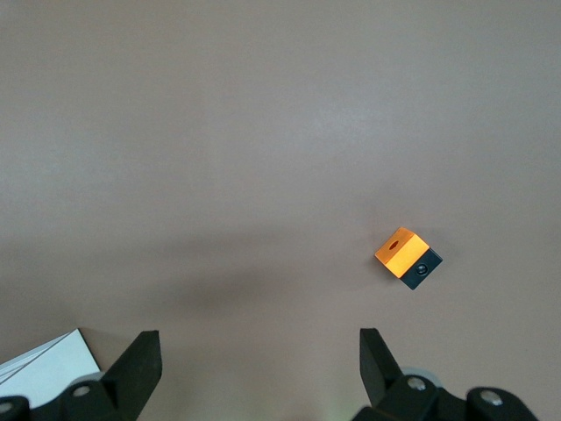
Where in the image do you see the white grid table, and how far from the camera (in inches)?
I don't see the white grid table anywhere in the frame.

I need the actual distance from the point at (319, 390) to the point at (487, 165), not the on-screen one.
20.8 inches

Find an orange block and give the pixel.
(403, 250)

